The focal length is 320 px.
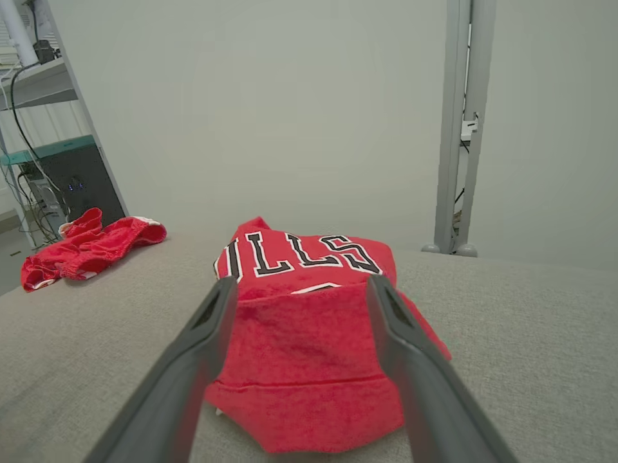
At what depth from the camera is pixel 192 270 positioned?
0.424m

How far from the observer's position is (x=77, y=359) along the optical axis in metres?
0.284

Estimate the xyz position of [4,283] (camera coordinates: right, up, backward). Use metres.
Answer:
(-1.489, -0.252, -1.445)

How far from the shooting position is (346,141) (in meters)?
0.671

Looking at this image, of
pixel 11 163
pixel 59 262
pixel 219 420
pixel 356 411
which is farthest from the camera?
pixel 11 163

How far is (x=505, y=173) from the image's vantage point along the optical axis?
588 mm

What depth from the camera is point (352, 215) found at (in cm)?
73.2

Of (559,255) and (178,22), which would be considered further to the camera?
(178,22)

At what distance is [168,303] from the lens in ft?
1.146

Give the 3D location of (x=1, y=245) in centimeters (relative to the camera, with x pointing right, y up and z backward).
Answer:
(-189.0, -8.0, -183.6)

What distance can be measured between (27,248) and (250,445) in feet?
7.331

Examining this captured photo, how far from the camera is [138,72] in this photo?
31.53 inches

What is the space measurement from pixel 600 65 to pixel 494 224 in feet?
0.932

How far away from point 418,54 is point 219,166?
1.665 feet

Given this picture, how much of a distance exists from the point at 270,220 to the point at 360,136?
308 millimetres

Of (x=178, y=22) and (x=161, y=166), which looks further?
(x=161, y=166)

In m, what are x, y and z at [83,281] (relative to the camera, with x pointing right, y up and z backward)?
(-0.329, -0.072, -0.443)

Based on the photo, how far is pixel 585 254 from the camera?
57.9 cm

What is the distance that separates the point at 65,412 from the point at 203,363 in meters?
0.254

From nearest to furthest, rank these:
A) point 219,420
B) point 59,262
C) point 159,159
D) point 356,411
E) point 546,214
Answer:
1. point 356,411
2. point 219,420
3. point 59,262
4. point 546,214
5. point 159,159

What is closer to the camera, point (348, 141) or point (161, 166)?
point (348, 141)

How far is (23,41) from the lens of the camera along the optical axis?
1.035 meters

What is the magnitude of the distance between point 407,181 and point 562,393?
0.500m
